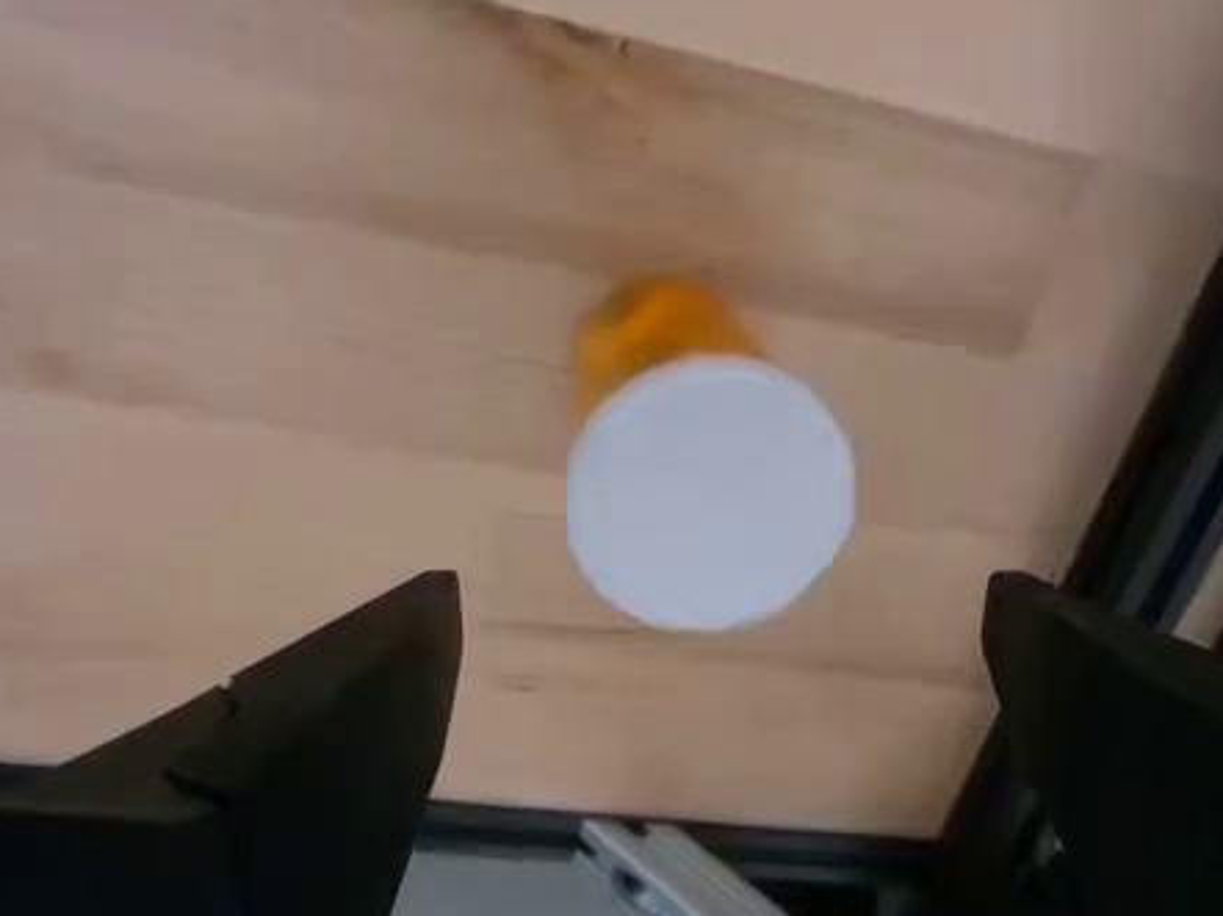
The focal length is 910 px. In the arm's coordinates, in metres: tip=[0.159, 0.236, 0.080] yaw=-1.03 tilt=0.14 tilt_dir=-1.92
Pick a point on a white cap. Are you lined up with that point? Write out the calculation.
White cap: at (715, 455)
Spot straight below the gripper: (702, 492)
Error right in the picture: about 0.002 m
Error up in the picture: about 0.006 m
Picture right, in the arm's axes = (cos(yaw), sin(yaw)) = (cos(-1.03), sin(-1.03)) = (0.515, -0.857)
Picture up, in the arm's axes = (-sin(yaw), cos(yaw)) = (0.857, 0.515)
Move = error right * picture right + error up * picture up = 0.002 * (0.515, -0.857) + 0.006 * (0.857, 0.515) = (0.006, 0.001) m
Goal = tip + move = (0.159, 0.236) + (0.006, 0.001) = (0.165, 0.237) m
Length of the move = sqrt(0.006^2 + 0.001^2) = 0.006 m
Lined up (within 0.02 m)? 0.006 < 0.02, so yes
